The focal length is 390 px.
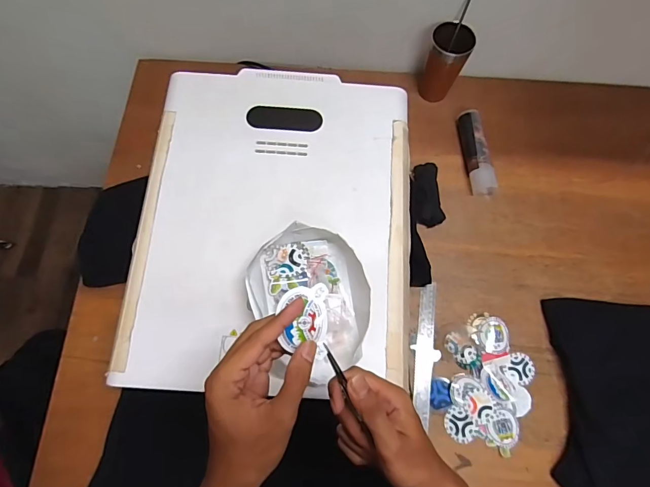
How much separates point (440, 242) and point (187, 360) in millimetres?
502

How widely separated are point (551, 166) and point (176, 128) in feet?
2.46

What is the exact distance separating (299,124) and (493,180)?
1.291 feet

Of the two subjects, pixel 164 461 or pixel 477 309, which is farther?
pixel 477 309

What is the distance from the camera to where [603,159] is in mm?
868

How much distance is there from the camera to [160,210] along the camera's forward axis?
588mm

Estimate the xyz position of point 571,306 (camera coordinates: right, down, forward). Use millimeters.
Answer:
(645, 165, 1027)

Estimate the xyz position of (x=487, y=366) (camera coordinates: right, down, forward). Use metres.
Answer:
(0.285, 0.216, 0.688)

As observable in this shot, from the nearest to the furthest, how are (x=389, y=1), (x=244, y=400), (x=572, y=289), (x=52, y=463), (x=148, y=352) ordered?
1. (x=244, y=400)
2. (x=148, y=352)
3. (x=52, y=463)
4. (x=572, y=289)
5. (x=389, y=1)

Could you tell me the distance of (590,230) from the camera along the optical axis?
0.79m

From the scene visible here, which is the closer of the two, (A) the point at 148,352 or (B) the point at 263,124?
(A) the point at 148,352

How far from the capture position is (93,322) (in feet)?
2.26

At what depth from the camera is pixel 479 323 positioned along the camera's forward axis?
0.71 m

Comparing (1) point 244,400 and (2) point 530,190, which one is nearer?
(1) point 244,400

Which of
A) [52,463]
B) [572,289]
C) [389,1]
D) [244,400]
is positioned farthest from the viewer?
[389,1]

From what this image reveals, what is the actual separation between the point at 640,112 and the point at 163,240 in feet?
3.26

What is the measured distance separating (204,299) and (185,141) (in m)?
0.26

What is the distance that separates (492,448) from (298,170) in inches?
21.95

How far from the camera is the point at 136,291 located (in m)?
0.55

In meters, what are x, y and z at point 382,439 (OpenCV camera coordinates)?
(0.048, 0.163, 0.327)

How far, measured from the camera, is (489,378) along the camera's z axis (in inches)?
26.77

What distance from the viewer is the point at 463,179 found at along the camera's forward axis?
0.81 meters

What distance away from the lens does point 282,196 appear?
23.66 inches
